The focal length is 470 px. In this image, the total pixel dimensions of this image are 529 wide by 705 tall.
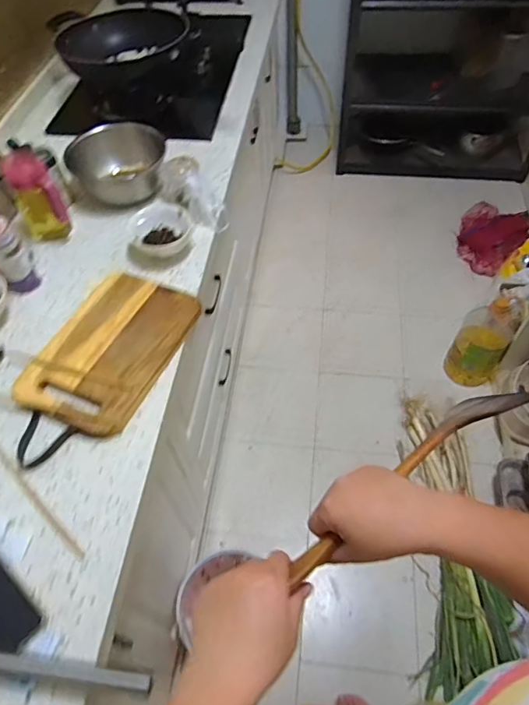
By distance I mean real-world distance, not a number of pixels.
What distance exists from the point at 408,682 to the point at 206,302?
3.548ft

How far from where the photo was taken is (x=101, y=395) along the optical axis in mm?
735

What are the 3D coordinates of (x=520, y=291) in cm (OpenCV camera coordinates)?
(89.5, -21.1, 165.4)

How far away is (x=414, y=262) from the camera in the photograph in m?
2.20

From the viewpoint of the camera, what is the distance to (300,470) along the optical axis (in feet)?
5.07

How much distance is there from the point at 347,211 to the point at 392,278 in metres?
0.48

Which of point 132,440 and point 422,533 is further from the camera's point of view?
point 132,440

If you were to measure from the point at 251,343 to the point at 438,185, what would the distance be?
1.50 m

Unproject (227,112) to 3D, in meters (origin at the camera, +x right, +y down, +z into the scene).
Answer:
(-0.104, -0.664, 1.336)

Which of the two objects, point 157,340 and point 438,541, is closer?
point 438,541

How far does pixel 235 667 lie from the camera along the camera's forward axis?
1.040 feet

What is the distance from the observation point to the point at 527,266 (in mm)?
1802

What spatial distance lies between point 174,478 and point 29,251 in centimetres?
54.5

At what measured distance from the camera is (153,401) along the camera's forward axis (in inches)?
29.22

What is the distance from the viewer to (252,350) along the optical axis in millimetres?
1855

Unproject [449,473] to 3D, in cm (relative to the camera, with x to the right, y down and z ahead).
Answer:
(59.3, 38.7, 148.7)

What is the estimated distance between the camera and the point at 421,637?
121.4 centimetres

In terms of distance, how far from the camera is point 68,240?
0.99 m

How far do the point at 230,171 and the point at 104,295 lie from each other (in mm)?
458

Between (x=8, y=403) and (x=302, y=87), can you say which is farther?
(x=302, y=87)

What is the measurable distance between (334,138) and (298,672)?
2366 mm

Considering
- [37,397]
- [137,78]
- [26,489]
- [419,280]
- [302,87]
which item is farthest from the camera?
[302,87]

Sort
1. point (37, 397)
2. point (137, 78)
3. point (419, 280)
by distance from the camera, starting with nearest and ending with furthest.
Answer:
1. point (37, 397)
2. point (137, 78)
3. point (419, 280)
